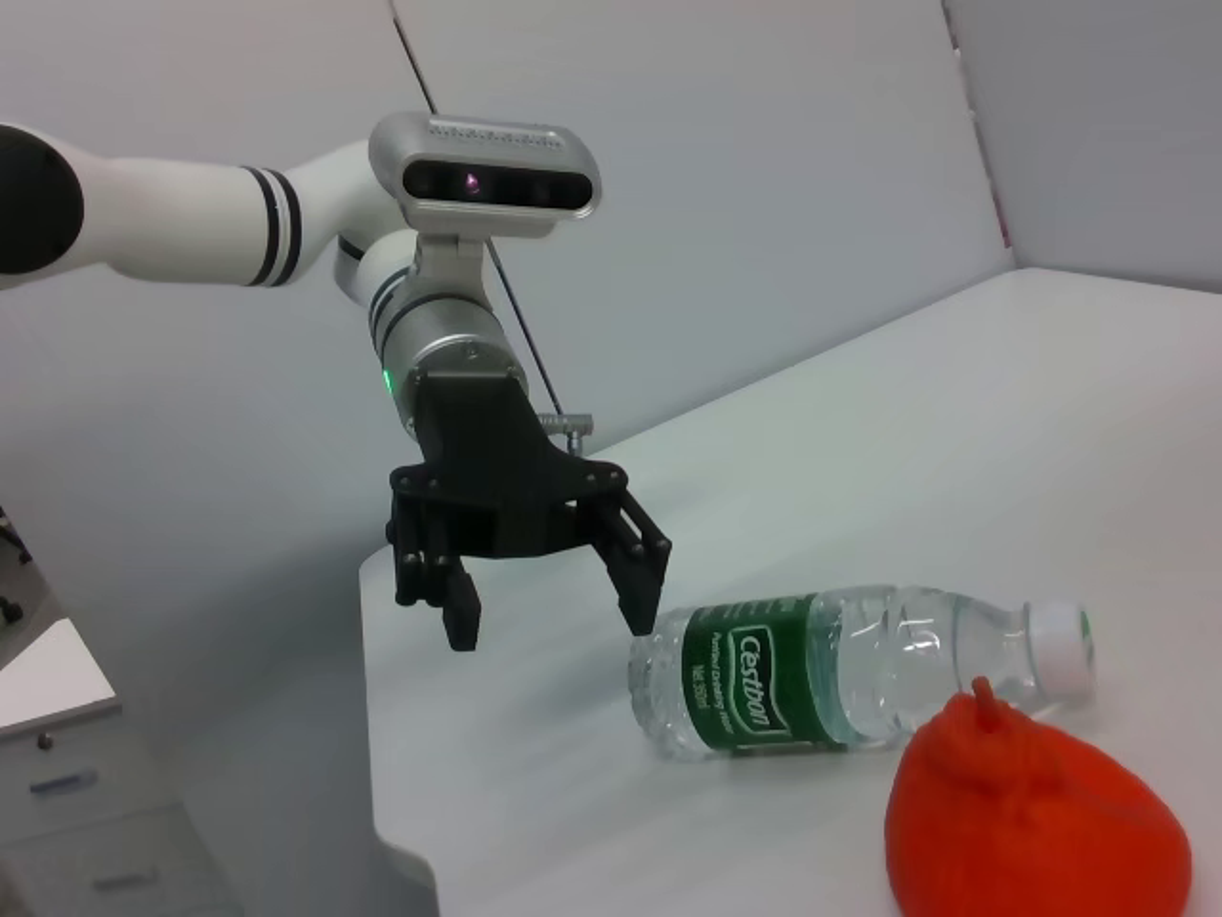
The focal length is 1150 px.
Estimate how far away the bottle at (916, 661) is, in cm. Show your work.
Real size ~ 17.7 cm
Opposite edges: (631, 693), (1092, 642)
Size in pixels = sqrt((1092 - 631)**2 + (693 - 642)**2) = 464 px
Distance from the camera = focal length * real size / size in pixels = 1150 * 17.7 / 464 = 43.9 cm
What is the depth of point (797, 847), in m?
0.417
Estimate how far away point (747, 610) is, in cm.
46.5
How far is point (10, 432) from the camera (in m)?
0.801
